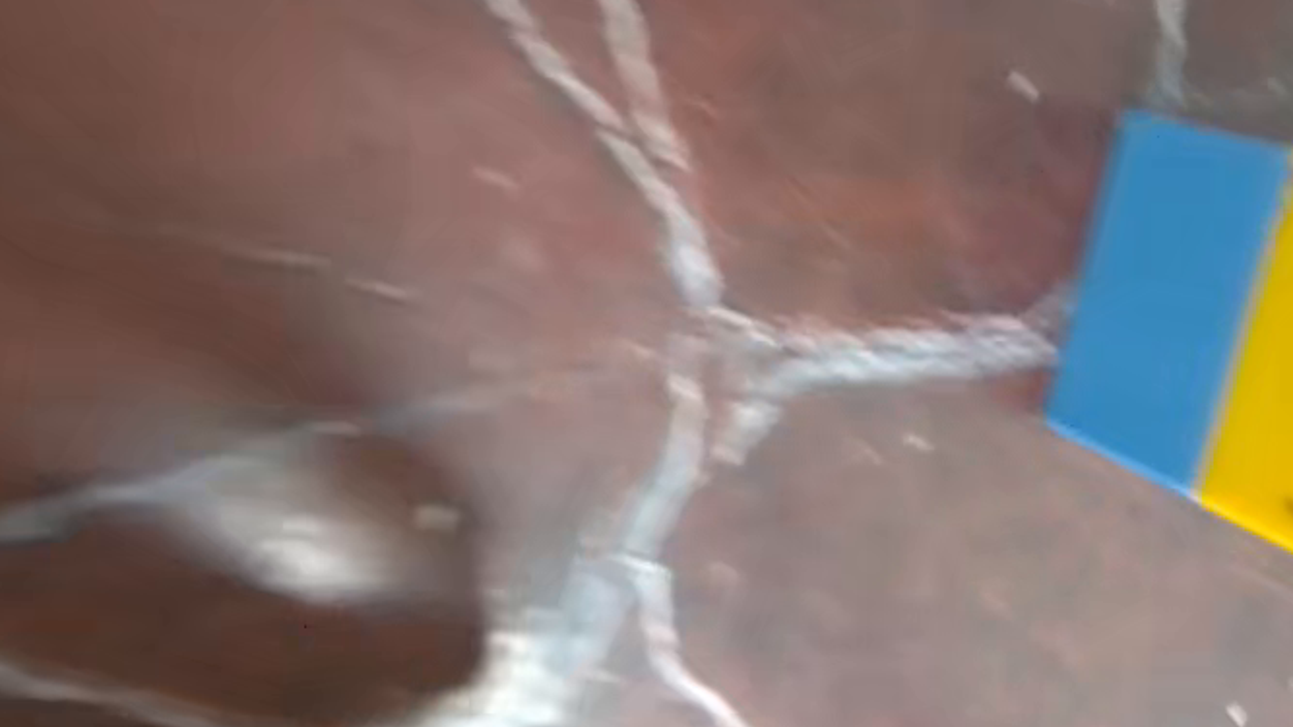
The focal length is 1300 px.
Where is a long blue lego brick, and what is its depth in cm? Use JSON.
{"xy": [1191, 194], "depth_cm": 12.6}
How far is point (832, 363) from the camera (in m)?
0.12
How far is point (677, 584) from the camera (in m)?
0.12
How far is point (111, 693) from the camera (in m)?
0.09
